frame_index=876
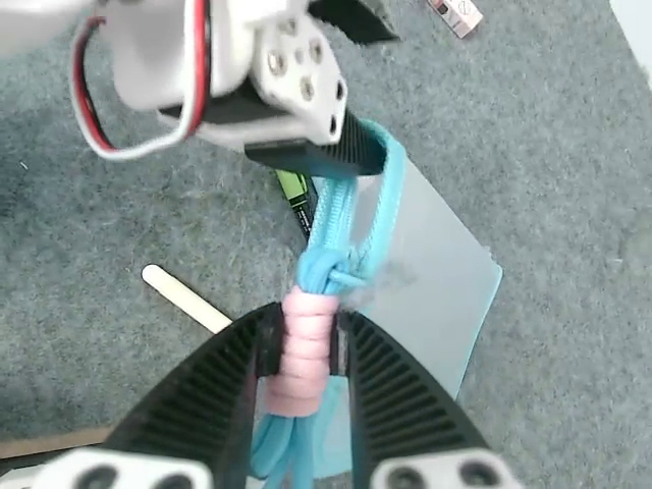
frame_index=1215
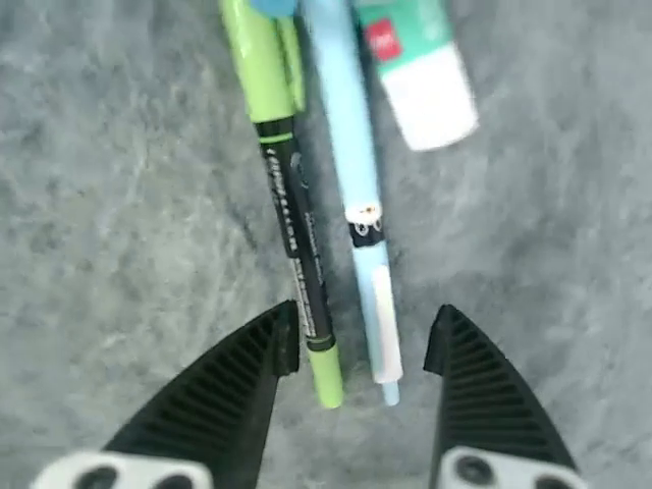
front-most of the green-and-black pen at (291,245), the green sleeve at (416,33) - the green sleeve
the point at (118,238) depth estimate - 13.8 centimetres
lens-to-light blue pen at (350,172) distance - 13.0 centimetres
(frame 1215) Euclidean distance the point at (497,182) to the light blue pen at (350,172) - 4.8 centimetres
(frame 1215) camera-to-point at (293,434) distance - 17.2 centimetres
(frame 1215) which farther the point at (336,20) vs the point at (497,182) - the point at (497,182)
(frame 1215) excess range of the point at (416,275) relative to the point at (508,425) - 6.5 centimetres
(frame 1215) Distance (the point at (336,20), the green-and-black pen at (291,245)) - 5.9 centimetres
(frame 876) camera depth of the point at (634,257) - 39.7 centimetres
